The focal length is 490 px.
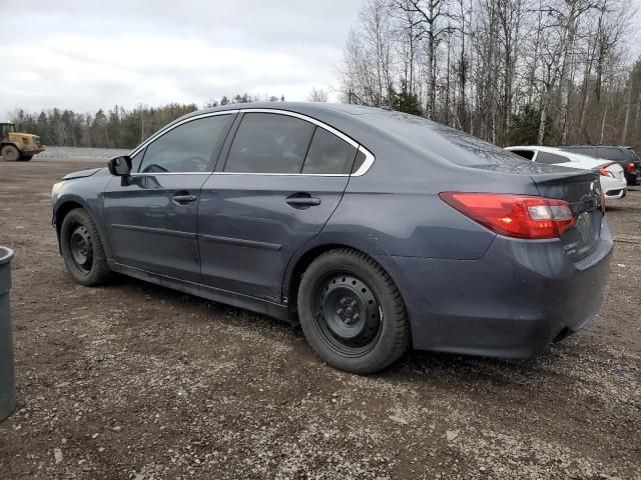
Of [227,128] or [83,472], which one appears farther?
[227,128]

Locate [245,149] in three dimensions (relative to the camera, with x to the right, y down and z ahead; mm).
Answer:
(-521, -633, 3438)

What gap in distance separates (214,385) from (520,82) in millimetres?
31929

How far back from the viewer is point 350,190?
279 centimetres

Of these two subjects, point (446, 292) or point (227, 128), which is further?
point (227, 128)

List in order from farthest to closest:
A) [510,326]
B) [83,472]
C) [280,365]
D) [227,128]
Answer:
[227,128] > [280,365] > [510,326] > [83,472]

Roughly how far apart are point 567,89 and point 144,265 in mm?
33998

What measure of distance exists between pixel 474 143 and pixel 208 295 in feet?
7.04

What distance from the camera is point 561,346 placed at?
338cm

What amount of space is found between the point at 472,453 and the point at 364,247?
1125mm

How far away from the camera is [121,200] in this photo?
4.13 metres

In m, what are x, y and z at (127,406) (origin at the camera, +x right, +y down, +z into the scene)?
(-1.00, 0.86, 2.54)

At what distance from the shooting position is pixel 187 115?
13.0ft

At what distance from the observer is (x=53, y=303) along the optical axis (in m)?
4.13

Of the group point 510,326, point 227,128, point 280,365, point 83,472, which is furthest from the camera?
point 227,128

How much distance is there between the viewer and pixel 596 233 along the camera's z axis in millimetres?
2896

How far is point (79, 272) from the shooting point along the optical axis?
15.4ft

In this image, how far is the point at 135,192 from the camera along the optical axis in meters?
4.00

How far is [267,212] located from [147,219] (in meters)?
1.29

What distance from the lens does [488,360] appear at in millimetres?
3131

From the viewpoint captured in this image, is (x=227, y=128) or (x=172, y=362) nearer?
(x=172, y=362)

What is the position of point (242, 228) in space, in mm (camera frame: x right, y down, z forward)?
(-510, -76, 3232)

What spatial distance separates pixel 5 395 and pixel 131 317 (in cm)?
146
